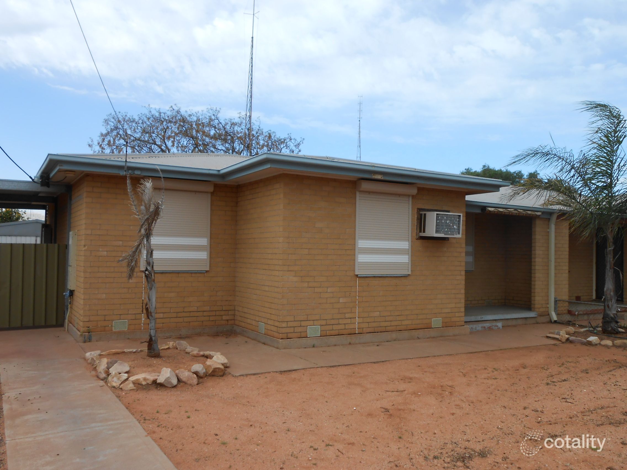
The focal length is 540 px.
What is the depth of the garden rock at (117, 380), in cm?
589.9
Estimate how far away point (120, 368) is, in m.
6.489
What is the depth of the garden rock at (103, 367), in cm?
634.1
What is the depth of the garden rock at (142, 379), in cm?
605.1
